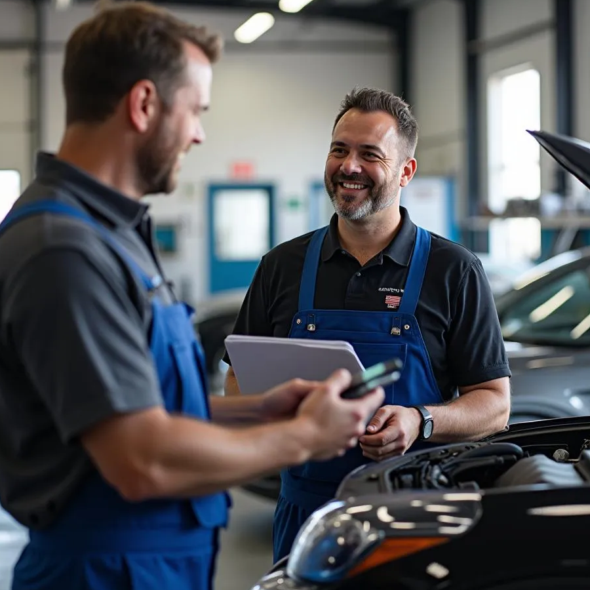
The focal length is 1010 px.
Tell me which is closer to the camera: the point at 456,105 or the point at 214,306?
the point at 214,306

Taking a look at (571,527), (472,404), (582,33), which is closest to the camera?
(571,527)

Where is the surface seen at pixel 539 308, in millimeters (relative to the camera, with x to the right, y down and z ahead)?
(1252, 69, 5174)

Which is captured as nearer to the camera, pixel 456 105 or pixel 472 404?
pixel 472 404

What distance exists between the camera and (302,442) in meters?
1.47

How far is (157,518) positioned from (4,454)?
0.25 m

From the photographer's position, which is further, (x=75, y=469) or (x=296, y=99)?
(x=296, y=99)

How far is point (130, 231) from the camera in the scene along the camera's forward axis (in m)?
1.59

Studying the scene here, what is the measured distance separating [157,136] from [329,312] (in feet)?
3.32

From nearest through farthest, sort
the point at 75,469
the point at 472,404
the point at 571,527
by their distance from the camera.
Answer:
the point at 75,469 → the point at 571,527 → the point at 472,404

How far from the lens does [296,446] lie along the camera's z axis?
1.47 meters

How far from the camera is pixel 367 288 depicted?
245 centimetres

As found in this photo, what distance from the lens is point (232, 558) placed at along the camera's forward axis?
4.61 m

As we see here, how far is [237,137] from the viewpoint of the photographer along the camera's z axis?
15.6 meters

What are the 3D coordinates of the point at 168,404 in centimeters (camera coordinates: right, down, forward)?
(-19, 17, 154)

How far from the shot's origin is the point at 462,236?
45.6 ft

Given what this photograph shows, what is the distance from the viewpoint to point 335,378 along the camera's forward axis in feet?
5.08

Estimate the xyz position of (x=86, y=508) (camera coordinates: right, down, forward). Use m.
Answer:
(-0.31, 0.31, 1.49)

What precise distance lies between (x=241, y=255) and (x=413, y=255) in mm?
13429

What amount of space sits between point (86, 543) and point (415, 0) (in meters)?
14.4

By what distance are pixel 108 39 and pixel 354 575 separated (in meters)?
0.99

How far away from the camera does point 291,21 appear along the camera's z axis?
15642 mm

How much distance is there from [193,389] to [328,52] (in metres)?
14.8
